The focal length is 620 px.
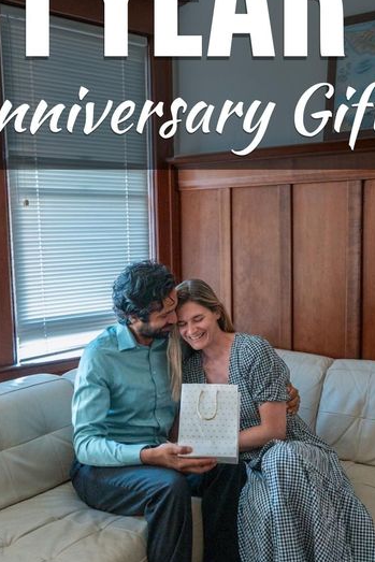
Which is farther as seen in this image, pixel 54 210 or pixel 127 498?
pixel 54 210

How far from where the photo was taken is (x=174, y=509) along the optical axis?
71.6 inches

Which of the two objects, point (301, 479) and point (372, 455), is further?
point (372, 455)

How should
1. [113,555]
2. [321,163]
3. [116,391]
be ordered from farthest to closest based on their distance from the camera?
[321,163], [116,391], [113,555]

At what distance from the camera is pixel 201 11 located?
315 centimetres

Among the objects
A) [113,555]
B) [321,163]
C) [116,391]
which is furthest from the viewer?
[321,163]

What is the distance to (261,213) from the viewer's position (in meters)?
2.97

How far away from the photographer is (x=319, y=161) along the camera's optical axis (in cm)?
275

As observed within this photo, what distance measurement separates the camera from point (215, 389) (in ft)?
6.42

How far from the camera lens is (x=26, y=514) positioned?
1950 millimetres

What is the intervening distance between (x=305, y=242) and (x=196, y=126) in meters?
0.91

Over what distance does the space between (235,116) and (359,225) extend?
2.87 feet

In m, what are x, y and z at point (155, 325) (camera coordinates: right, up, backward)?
(-0.11, -0.14, -2.03)

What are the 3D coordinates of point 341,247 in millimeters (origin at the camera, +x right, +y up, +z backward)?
(672, 146, -2738)

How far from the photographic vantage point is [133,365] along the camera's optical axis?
2.08m

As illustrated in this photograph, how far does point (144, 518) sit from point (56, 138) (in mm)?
1714

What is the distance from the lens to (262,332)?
3.03 metres

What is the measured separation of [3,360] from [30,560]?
3.60 feet

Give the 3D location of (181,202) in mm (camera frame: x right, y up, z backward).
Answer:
(-34, 415, -3297)

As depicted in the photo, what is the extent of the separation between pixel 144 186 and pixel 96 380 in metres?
1.44

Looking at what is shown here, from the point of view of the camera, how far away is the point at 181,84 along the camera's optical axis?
3.27 m

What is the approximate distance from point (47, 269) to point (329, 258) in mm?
1263

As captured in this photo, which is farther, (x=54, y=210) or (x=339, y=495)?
(x=54, y=210)
